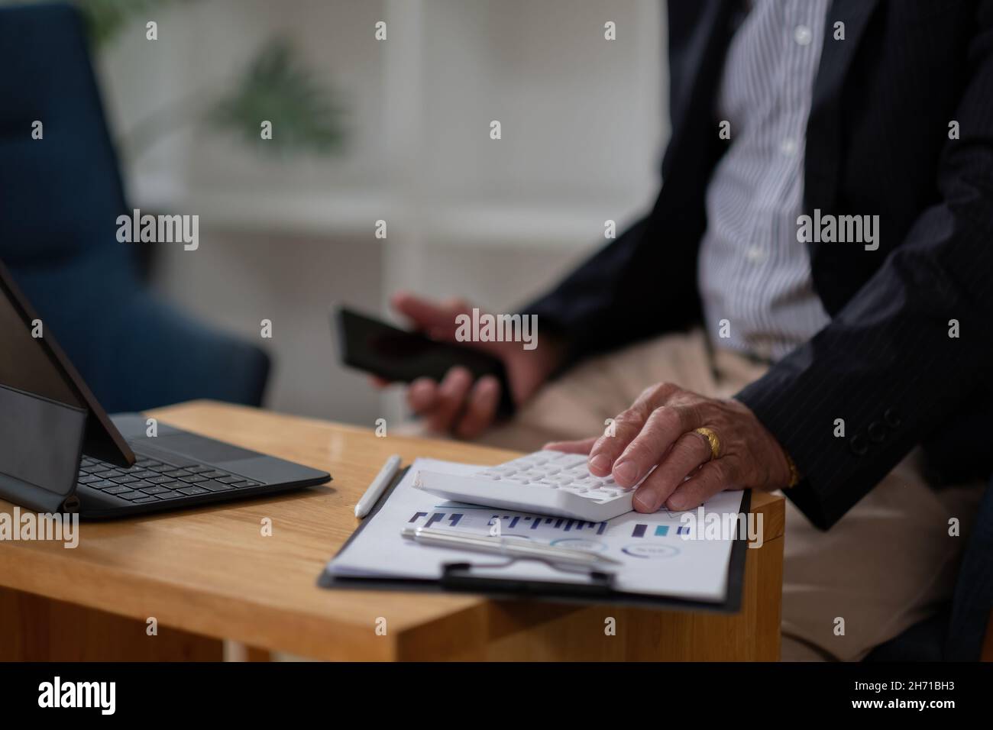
* **the khaki trousers observed depth:** 1.19 m
* **viewer distance to the white calculator:** 0.93 m
* **measured depth of the clipboard:** 0.82 m
* **line length the paper with charts near <616, 539> to the khaki trousers near <818, 565>:** 0.34 m
* **depth to the paper with charts:** 0.90 m
* **the clipboard clip near <522, 586> → the white calculator near <535, 486> length:** 0.12 m
* **the clipboard clip observed depth:** 0.82 m
* **deeper of pixel <939, 108> and pixel <592, 364>:** Pixel <592, 364>
